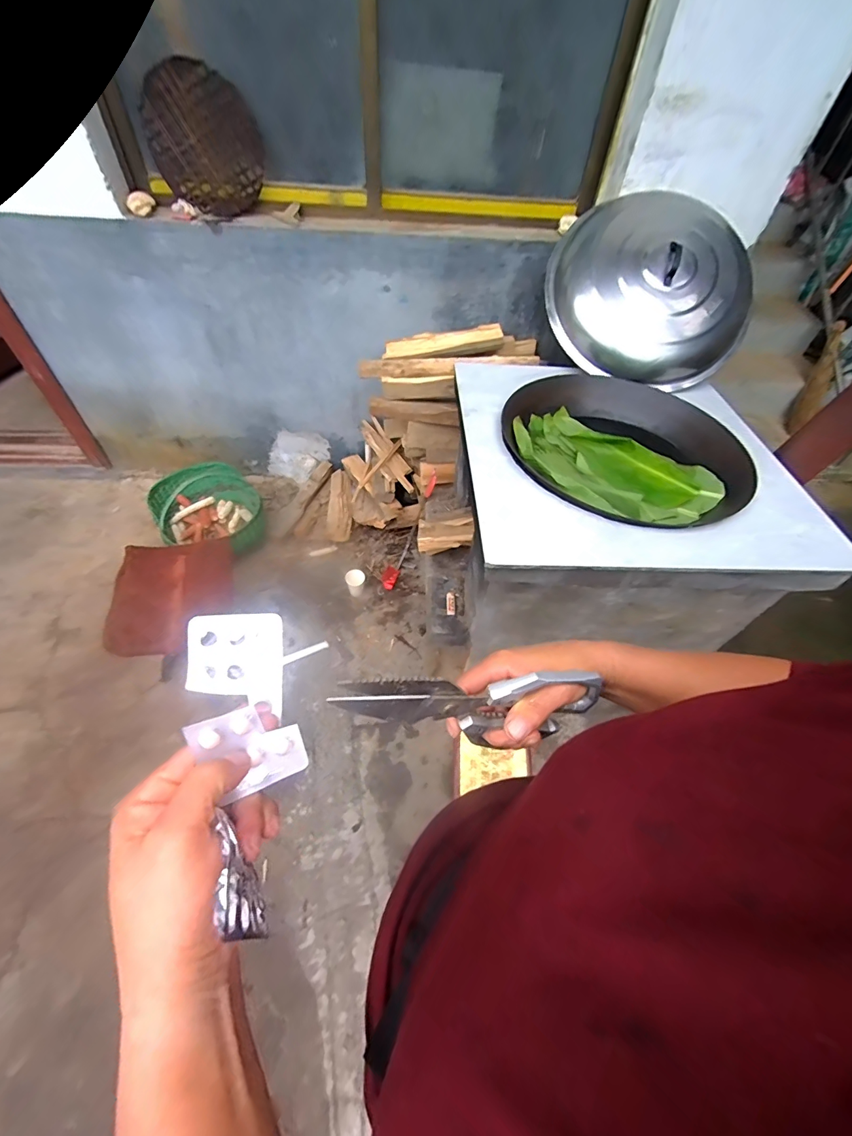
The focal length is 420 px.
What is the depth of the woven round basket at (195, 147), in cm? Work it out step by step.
Edges: (171, 56), (235, 217)
True size: about 49.3 cm
Size in pixels = sqrt((235 - 171)^2 + (217 - 56)^2) = 173 px
Depth = focal length * true size / size in pixels = 420 * 49.3 / 173 = 119.7 cm
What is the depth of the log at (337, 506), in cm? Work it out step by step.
Edges: (343, 471), (336, 543)
True size: about 30.8 cm
Size in pixels = sqrt((343 - 336)^2 + (543 - 471)^2) = 72 px
Depth = focal length * true size / size in pixels = 420 * 30.8 / 72 = 179.7 cm
